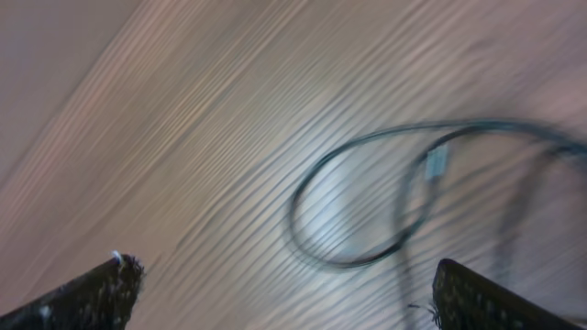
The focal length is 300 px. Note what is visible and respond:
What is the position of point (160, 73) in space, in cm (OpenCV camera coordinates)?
(-15.3, -10.5, 34.8)

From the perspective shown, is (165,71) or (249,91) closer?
(249,91)

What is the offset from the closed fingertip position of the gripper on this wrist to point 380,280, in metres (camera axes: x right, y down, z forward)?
(0.078, 0.068, 0.165)

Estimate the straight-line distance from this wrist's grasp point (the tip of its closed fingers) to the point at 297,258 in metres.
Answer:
0.199

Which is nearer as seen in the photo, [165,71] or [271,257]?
[271,257]

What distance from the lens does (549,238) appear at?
8.72 inches

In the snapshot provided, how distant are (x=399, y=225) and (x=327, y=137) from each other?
10.1 cm

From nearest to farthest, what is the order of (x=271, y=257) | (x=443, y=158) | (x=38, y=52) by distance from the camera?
1. (x=443, y=158)
2. (x=271, y=257)
3. (x=38, y=52)

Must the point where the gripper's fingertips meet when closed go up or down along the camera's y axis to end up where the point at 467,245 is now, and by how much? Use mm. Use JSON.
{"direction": "down", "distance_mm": 32}

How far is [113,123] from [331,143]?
0.911 feet

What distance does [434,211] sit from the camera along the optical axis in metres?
0.248

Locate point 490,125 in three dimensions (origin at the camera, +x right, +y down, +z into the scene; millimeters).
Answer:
(160, -31, 237)

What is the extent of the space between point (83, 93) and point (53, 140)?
8.1 cm

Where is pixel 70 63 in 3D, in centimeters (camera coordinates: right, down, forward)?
(-29.5, -13.3, 39.4)

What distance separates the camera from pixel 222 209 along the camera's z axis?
315 mm

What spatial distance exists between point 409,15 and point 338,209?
0.602ft

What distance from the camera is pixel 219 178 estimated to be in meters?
0.317

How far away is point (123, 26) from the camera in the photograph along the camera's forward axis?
1.214 feet

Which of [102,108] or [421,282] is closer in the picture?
[421,282]

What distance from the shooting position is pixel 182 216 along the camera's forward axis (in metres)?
0.331

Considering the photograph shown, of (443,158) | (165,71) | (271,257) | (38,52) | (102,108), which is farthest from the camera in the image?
(38,52)

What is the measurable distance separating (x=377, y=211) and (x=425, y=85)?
0.380 feet

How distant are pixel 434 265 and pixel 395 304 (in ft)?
0.157

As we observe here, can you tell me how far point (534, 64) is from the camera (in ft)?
0.749

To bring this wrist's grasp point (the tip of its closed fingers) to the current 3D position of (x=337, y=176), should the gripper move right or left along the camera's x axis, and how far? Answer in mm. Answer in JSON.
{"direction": "right", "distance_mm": 44}

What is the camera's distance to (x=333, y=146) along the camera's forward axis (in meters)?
0.278

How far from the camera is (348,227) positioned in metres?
0.271
